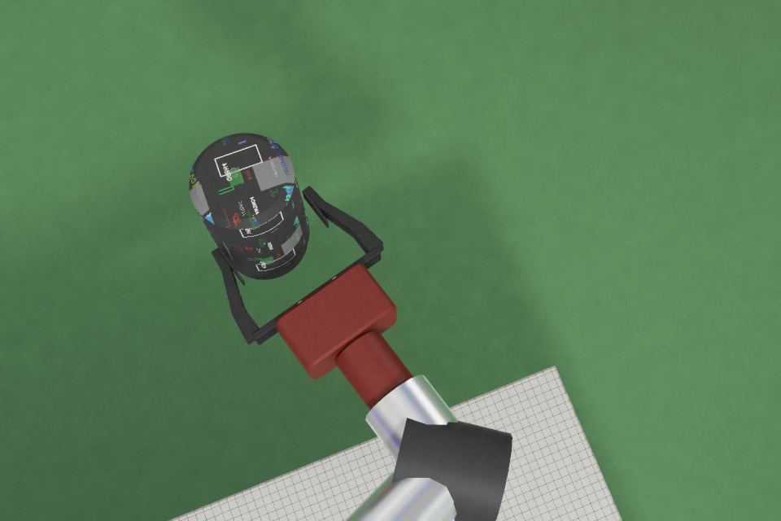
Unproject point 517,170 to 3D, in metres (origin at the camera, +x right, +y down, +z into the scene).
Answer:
(0.221, -0.157, 1.674)

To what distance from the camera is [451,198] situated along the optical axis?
166.3 cm

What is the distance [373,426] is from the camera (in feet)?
2.44

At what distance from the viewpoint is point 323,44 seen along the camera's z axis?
5.667 feet

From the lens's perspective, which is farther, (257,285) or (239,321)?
(257,285)

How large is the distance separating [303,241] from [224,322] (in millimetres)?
812

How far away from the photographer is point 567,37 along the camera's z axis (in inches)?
68.06

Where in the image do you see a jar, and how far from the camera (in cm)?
(251, 204), 74.3 cm

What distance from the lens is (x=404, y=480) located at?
701 millimetres

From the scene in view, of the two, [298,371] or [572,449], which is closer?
[572,449]

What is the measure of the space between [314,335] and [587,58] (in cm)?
113.5

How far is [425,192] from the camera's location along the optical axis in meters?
1.67

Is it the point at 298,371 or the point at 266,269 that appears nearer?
the point at 266,269

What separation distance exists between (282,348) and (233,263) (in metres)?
0.79

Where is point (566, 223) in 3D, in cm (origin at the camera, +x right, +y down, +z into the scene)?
(30.4, -6.4, 165.2)

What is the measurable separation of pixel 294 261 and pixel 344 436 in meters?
0.78

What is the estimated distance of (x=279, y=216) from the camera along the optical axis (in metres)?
0.75

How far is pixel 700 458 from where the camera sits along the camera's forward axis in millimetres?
1564
